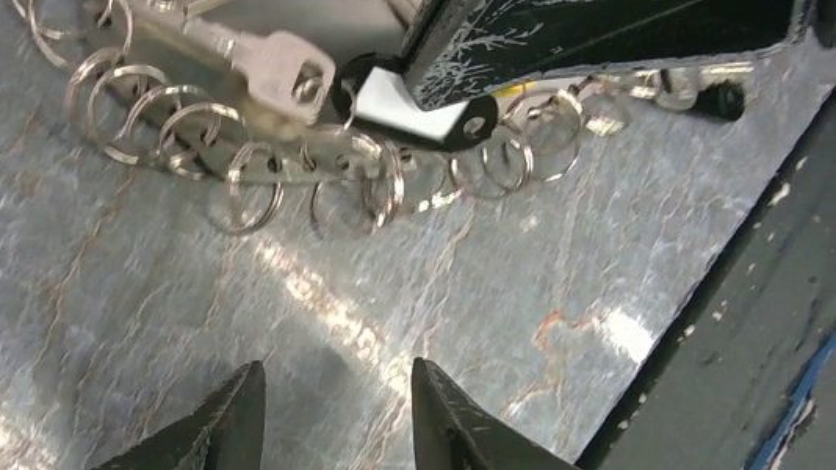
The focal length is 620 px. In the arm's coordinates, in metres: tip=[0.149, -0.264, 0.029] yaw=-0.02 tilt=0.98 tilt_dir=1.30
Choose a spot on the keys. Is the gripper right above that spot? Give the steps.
Keys: pixel (248, 63)
Spot straight below the gripper: (312, 371)
Gap right in the picture ~ -0.021 m
Gap up in the picture ~ 0.078 m
Picture right, in the arm's axes = (cos(yaw), sin(yaw)) = (cos(-0.02), sin(-0.02)) = (1.000, -0.020)
Picture up, in the arm's axes = (-sin(yaw), cos(yaw)) = (0.020, 1.000)
Move = gap right * picture right + gap up * picture up = -0.021 * (1.000, -0.020) + 0.078 * (0.020, 1.000) = (-0.019, 0.078) m
Goal = tip + move = (0.149, -0.264) + (-0.019, 0.078) = (0.130, -0.186) m
Distance to move = sqrt((-0.019)**2 + 0.078**2) = 0.080 m
Lined up (within 0.02 m)? 0.080 >= 0.02, so no
